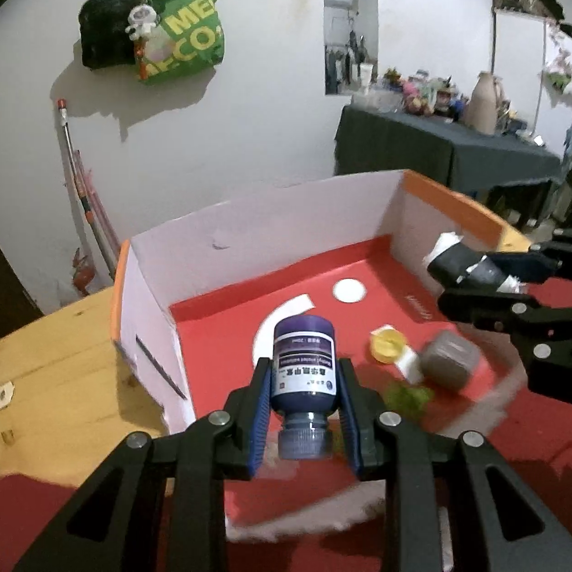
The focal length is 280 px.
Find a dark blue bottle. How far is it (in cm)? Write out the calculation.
Location: (304, 352)
Opposite edges: (271, 385), (336, 388)
Apparent span = sqrt((336 - 271)**2 + (388 - 385)**2) = 65 px
Actual span ~ 2.5 cm
Distance from the camera = focal length * actual span / apparent span = 280 * 2.5 / 65 = 10.8 cm
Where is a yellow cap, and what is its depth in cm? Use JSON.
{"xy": [388, 344], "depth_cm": 23.8}
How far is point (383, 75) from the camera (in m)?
1.124
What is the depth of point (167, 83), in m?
0.865
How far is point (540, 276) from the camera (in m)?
0.114
